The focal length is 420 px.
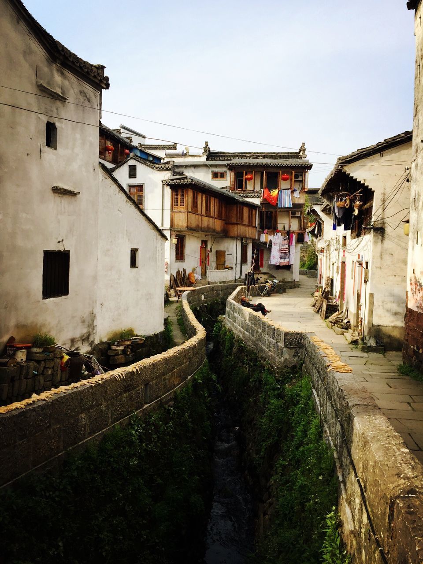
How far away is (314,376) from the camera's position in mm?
8180

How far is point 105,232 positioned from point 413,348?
861cm

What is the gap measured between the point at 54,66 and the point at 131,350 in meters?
7.89

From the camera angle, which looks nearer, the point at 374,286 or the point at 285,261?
the point at 374,286

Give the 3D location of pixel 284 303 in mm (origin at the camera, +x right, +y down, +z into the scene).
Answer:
(4390, 1286, 25047)

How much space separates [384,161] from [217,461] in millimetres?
9720

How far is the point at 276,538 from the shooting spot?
5723 mm

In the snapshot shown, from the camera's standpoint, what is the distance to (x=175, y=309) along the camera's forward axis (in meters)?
21.4

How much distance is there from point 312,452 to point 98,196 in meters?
8.43

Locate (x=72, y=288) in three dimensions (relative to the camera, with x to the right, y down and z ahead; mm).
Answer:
(-3532, 173, 10539)

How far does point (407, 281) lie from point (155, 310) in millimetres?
8511

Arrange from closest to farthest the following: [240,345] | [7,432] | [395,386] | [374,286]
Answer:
[7,432]
[395,386]
[374,286]
[240,345]

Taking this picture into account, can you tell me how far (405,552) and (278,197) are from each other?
36.6 metres

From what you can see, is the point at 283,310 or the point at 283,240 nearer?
the point at 283,310

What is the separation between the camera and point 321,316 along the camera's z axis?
1905 centimetres

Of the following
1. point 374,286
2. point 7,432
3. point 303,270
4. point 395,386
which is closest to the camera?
point 7,432

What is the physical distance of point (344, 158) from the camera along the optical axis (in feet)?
41.8

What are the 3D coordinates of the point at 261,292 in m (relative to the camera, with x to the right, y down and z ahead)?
(3.55, 0.77, 29.50)

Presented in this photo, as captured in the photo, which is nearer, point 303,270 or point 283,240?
point 283,240

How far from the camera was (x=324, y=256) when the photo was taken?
87.1 ft

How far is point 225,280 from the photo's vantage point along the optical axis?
32.1 metres

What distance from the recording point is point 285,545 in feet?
17.5

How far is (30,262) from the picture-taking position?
898 centimetres
